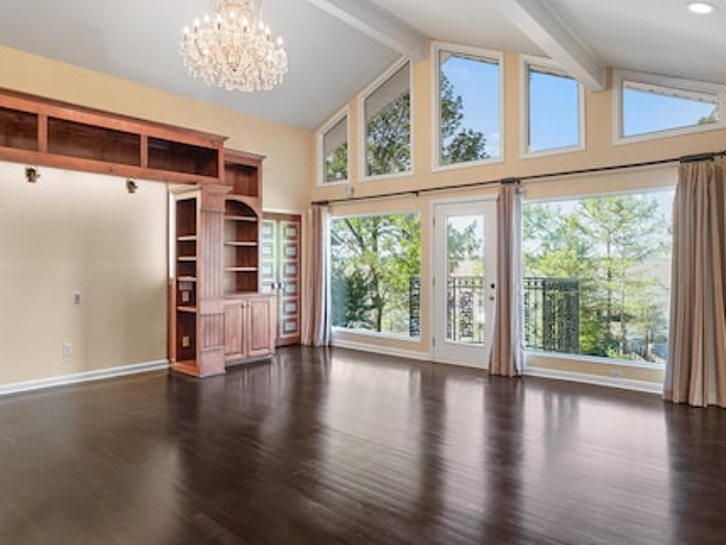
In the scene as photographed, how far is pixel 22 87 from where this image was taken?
5274 mm

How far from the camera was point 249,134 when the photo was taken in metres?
7.44

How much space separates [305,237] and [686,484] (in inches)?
251

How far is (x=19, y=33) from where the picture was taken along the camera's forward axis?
16.5 feet

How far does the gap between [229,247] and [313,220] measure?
1.48 m

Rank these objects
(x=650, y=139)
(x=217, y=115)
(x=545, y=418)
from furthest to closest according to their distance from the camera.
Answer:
(x=217, y=115), (x=650, y=139), (x=545, y=418)

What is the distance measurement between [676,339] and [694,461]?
1.72 meters

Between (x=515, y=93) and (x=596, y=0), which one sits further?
(x=515, y=93)

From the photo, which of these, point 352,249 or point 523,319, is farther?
point 352,249

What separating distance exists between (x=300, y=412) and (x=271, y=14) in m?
4.41

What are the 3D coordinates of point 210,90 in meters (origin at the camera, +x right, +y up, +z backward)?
(-2.01, 2.43, -6.63)

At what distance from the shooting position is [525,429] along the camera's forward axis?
4.01 meters

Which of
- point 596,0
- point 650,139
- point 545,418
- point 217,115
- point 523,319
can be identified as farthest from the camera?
point 217,115

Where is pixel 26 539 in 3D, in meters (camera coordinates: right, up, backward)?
(-1.67, -1.32, -2.56)

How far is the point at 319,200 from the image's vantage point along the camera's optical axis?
325 inches

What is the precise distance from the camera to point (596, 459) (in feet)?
11.1

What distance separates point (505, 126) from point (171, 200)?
4.40 m

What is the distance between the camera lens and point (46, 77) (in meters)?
5.43

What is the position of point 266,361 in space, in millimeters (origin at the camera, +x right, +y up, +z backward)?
(-1319, -1223, -6912)

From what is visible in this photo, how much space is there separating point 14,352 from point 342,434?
12.4ft

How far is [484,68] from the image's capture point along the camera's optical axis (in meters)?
6.33

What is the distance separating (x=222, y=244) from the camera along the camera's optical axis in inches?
251

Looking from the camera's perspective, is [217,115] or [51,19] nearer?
[51,19]
